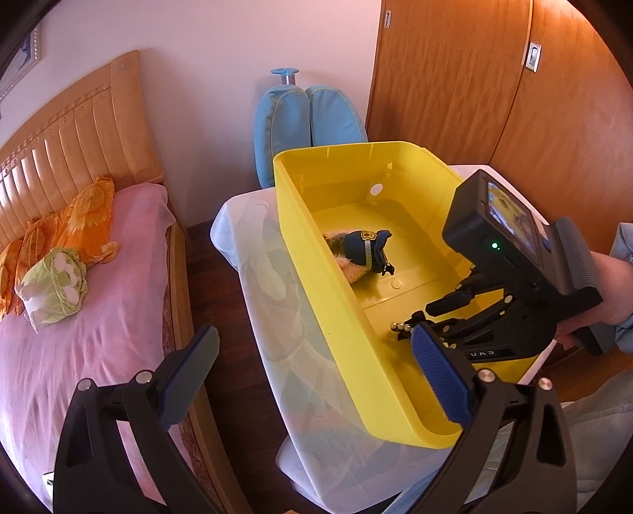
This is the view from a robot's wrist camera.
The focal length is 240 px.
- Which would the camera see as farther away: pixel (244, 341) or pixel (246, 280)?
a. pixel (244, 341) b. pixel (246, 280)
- a
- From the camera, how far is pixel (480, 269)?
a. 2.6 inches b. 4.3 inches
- b
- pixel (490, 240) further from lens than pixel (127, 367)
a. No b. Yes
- a
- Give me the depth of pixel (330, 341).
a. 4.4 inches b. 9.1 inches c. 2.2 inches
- b
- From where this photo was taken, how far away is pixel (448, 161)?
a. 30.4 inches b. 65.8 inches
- a
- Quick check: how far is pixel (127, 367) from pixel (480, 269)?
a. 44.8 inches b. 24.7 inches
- b
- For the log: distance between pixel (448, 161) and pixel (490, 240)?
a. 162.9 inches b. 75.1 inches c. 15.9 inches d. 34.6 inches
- d
